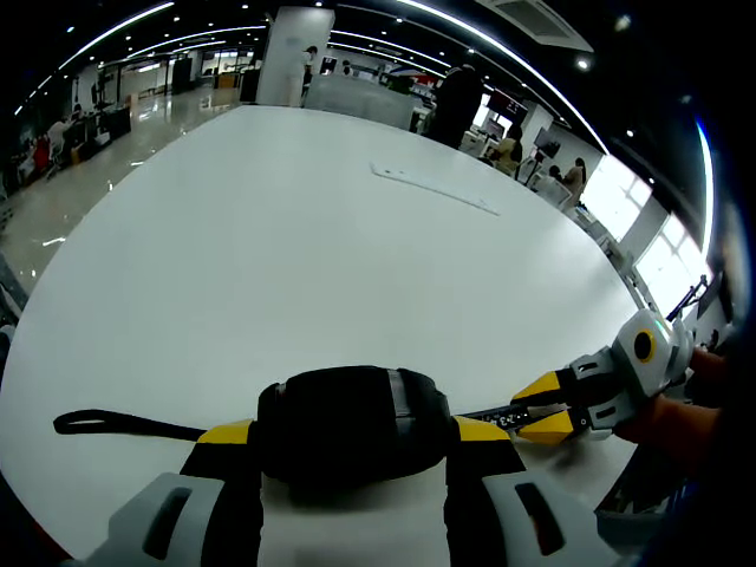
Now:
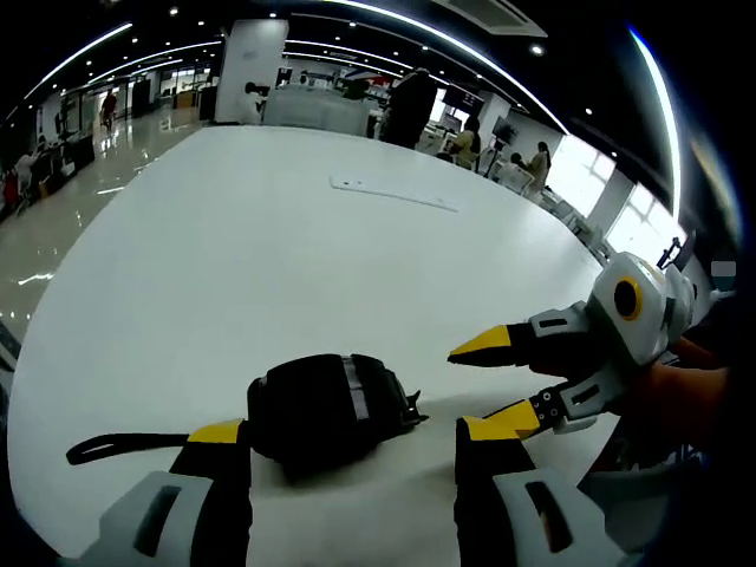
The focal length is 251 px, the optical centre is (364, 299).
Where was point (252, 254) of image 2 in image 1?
[281, 235]
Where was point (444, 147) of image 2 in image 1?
[485, 152]
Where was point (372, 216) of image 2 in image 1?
[414, 211]
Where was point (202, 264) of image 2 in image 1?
[225, 240]
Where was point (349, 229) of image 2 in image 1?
[389, 221]
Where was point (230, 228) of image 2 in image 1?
[261, 206]
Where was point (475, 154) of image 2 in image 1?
[516, 162]
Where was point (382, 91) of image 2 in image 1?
[426, 90]
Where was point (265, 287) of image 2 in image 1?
[292, 273]
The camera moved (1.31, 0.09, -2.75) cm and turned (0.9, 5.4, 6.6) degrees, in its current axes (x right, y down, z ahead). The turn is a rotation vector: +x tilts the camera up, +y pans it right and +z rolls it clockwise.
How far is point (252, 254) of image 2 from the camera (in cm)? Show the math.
In image 1: (281, 235)
Lens distortion: too large to triangulate
Depth ≈ 26.0 cm
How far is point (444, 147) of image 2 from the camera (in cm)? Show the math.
In image 1: (485, 152)
Lens distortion: too large to triangulate
Depth ≈ 313.9 cm
